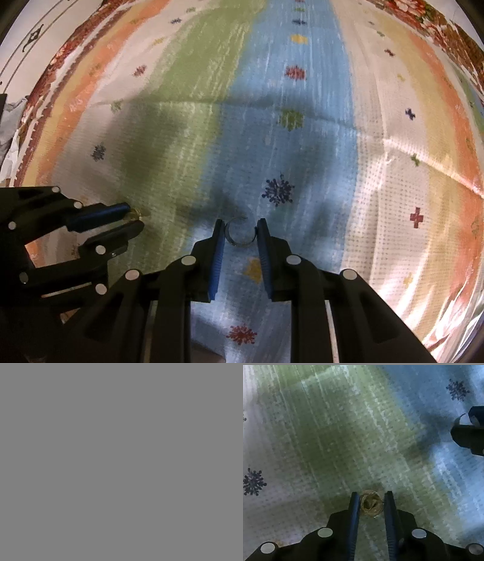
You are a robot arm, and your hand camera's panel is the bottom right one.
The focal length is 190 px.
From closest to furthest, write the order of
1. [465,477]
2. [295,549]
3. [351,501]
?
[295,549] < [351,501] < [465,477]

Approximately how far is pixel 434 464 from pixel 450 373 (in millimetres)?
89

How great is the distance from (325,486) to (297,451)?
0.112 feet

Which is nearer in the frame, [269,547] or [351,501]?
[269,547]

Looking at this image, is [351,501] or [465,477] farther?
[465,477]

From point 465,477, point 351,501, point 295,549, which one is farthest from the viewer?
point 465,477

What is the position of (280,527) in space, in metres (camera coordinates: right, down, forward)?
(-0.063, 0.049, 0.124)

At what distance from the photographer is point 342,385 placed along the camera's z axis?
142 millimetres

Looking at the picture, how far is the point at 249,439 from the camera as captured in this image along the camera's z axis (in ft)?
0.442

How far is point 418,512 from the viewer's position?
0.129m

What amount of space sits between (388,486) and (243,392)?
0.158 metres

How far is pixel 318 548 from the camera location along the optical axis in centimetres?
6.7

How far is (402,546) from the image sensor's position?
0.237 ft

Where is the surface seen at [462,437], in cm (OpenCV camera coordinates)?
(6.8, -1.7, 11.3)

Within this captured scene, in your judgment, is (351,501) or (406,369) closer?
(351,501)

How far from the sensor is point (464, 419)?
0.127m

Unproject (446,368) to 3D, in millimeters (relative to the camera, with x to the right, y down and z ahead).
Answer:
(77, -87, 145)

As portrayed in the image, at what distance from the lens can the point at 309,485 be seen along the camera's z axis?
131 mm

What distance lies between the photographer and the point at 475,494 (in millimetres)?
128

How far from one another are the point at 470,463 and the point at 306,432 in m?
0.131

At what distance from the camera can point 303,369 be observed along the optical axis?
0.476ft

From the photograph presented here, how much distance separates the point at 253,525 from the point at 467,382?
223mm
